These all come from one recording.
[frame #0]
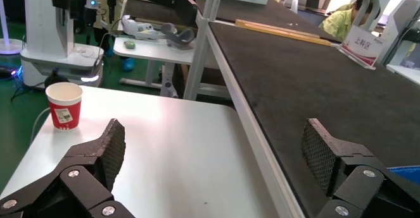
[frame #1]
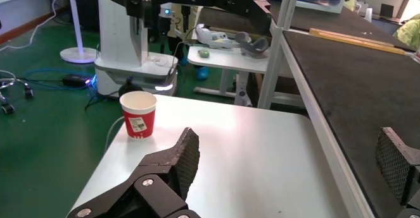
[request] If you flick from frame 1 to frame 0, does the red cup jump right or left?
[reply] left
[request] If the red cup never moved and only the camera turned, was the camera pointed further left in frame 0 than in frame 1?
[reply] no
